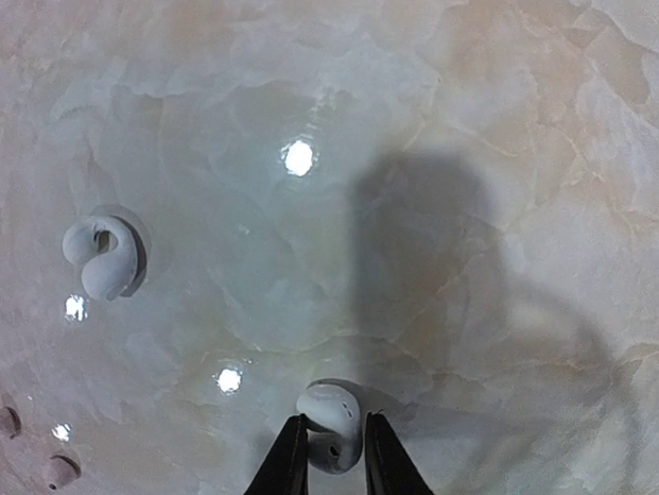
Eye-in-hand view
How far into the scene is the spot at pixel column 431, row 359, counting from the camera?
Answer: 99 millimeters
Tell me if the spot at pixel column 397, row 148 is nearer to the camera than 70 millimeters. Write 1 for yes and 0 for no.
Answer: 0
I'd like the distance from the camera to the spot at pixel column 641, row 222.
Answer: 88 millimeters
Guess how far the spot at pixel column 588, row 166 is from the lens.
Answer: 88 millimeters
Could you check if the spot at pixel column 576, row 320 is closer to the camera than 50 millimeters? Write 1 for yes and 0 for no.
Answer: 0
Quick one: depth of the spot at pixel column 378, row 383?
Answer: 101 millimeters
